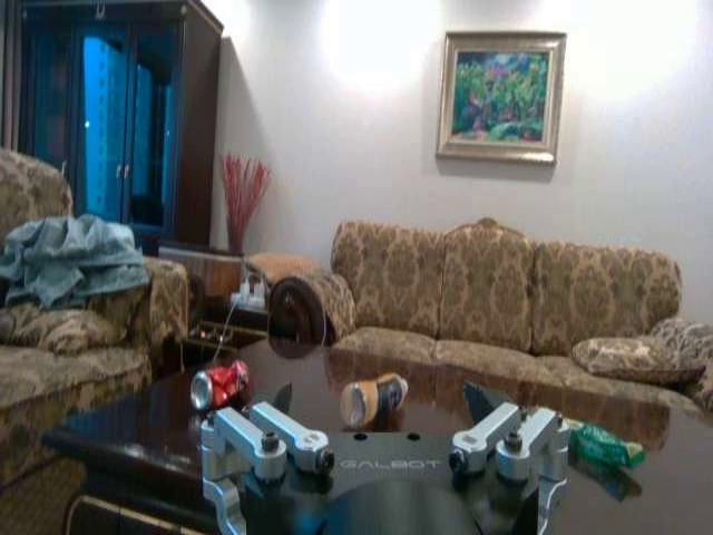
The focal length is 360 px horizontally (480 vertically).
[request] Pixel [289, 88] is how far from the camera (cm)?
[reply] 284.9
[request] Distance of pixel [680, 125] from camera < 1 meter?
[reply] No
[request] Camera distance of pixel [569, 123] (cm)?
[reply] 240.1
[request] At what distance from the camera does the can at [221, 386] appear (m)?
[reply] 0.740
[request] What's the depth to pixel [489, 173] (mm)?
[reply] 2534
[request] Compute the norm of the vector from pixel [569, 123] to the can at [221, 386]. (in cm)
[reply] 254.5
